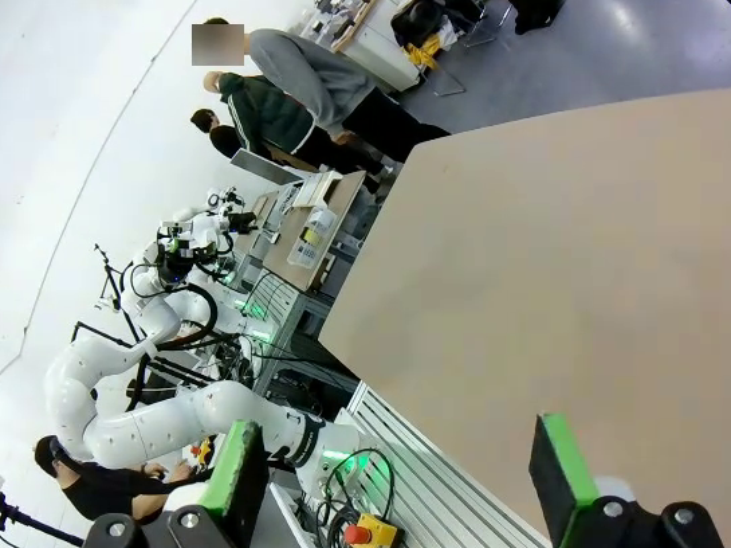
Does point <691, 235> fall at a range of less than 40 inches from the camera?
Yes.
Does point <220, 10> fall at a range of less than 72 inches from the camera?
No.
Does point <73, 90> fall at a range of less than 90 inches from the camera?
No.
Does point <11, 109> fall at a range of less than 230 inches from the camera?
Yes.
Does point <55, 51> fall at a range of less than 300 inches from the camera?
Yes.
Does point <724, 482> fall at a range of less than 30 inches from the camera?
Yes.
